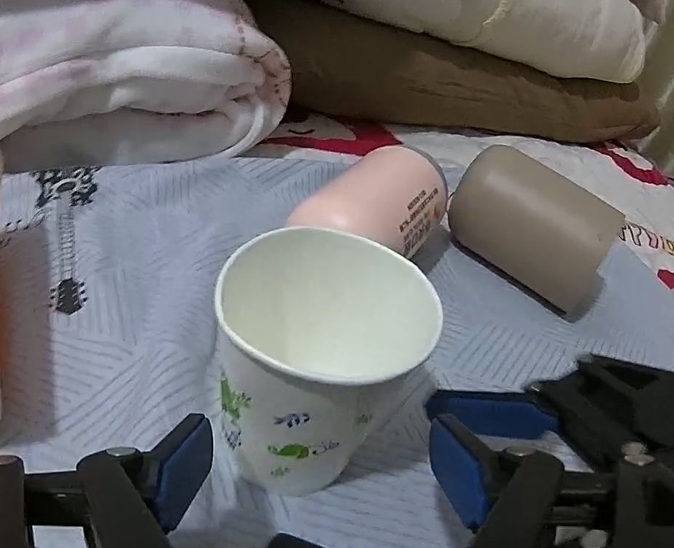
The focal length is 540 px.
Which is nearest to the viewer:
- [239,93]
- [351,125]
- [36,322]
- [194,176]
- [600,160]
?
[36,322]

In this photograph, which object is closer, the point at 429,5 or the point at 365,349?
the point at 365,349

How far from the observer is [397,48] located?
51.3 centimetres

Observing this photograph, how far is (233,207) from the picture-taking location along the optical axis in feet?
1.070

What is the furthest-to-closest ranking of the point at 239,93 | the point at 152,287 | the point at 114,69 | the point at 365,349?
1. the point at 239,93
2. the point at 114,69
3. the point at 152,287
4. the point at 365,349

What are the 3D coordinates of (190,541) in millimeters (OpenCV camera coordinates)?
(-49, 90, 164)

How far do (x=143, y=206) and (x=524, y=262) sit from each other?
23.4 cm

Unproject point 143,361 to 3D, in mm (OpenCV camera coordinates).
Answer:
(-82, 36, 218)

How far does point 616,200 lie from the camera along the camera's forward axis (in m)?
0.620

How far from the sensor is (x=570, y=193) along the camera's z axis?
0.322 metres

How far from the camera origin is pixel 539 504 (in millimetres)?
79

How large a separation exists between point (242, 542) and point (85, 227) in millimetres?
190

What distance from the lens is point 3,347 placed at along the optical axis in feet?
0.666

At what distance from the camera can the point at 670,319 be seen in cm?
38.3

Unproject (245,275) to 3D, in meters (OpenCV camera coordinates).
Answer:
(-0.028, 0.000, 0.167)

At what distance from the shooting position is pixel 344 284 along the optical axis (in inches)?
7.32

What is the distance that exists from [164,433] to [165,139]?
22.5 centimetres

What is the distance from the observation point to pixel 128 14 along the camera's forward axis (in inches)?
11.27

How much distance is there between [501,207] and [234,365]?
23.3 centimetres

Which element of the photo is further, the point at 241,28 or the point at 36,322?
the point at 241,28

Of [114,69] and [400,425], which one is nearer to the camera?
[400,425]

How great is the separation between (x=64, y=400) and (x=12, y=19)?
0.748 ft

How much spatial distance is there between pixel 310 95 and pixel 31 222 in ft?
1.017
